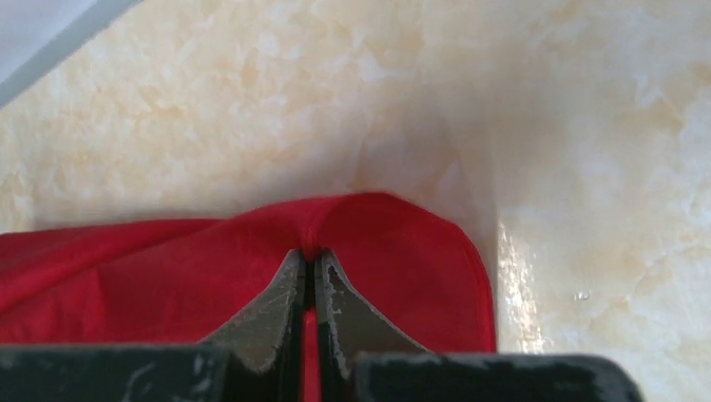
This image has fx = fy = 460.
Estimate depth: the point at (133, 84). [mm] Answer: 326 mm
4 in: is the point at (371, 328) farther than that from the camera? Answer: No
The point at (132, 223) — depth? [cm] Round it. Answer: 33 cm
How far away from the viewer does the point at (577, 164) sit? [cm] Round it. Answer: 19 cm
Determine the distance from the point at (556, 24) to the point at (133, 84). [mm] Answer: 284 mm
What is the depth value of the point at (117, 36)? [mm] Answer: 326 mm
